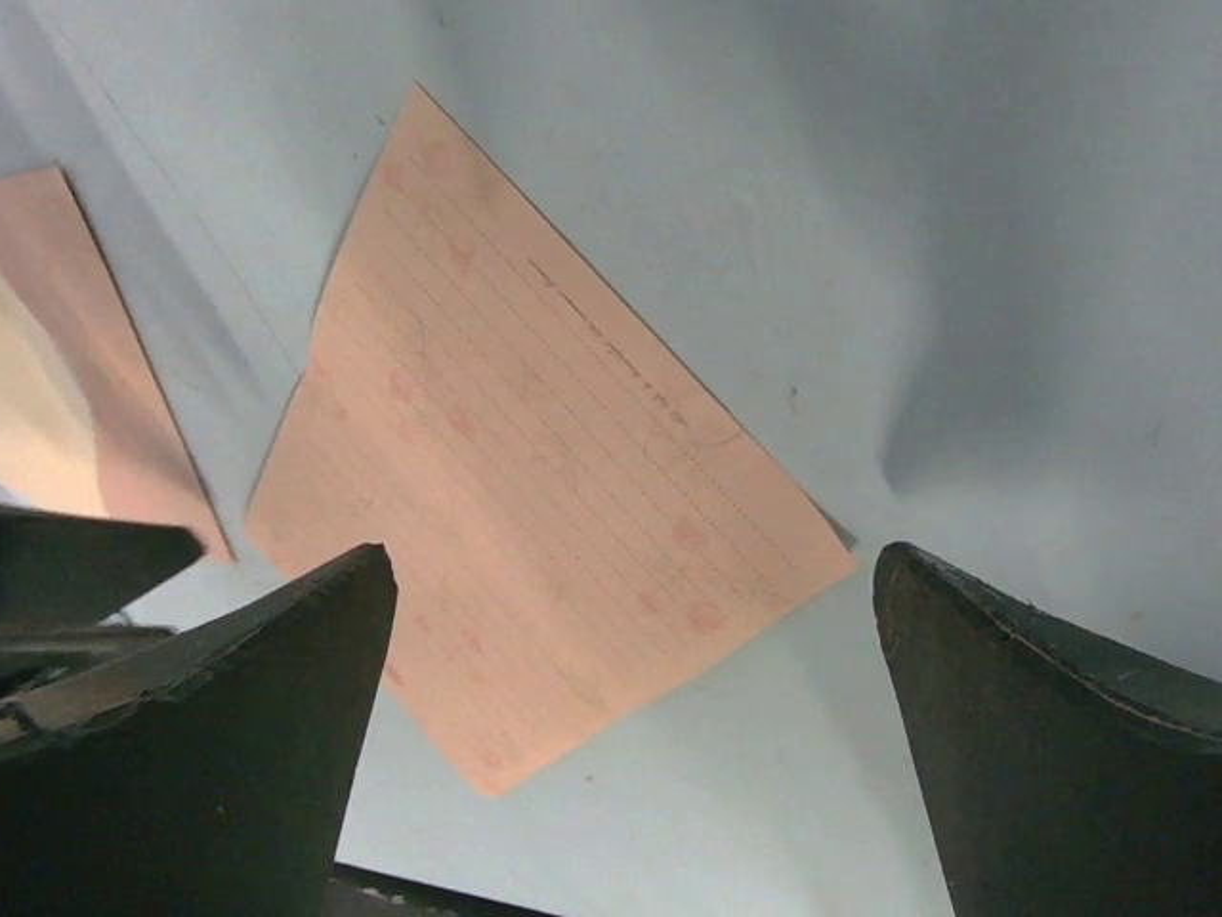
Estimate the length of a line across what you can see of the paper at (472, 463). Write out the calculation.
Real size ≈ 14.3 cm
Edge pixels: (321, 304), (680, 682)
Apparent size = √((680 − 321)² + (682 − 304)²) = 521 px
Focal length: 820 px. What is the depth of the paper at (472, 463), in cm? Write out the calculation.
Depth = focal length × real size ÷ apparent size = 820 × 14.3 ÷ 521 = 22.5 cm
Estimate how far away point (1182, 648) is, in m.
0.14
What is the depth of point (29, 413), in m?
0.41
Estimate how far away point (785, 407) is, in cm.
15.9
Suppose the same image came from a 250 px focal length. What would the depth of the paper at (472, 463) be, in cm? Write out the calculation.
Depth = focal length × real size ÷ apparent size = 250 × 14.3 ÷ 521 = 6.9 cm
